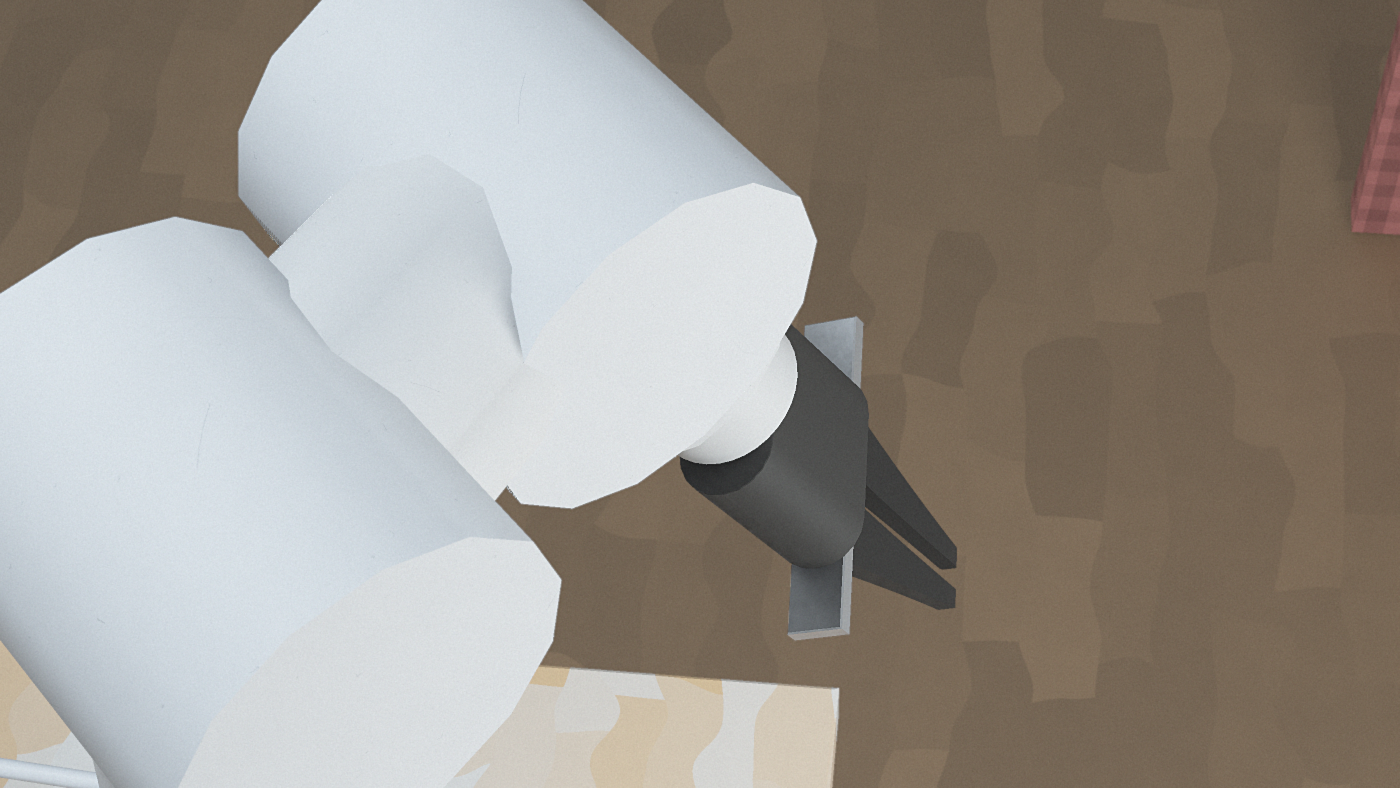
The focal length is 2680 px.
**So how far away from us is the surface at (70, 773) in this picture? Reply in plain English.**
Judging by eye, the surface at (70, 773) is 109.0 centimetres from the camera.

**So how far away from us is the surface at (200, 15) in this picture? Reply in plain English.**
Judging by eye, the surface at (200, 15) is 250.1 centimetres from the camera.

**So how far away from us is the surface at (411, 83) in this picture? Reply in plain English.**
Judging by eye, the surface at (411, 83) is 63.6 centimetres from the camera.

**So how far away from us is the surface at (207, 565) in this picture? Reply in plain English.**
Judging by eye, the surface at (207, 565) is 52.8 centimetres from the camera.

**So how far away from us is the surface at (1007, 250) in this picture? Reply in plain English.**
Judging by eye, the surface at (1007, 250) is 231.1 centimetres from the camera.

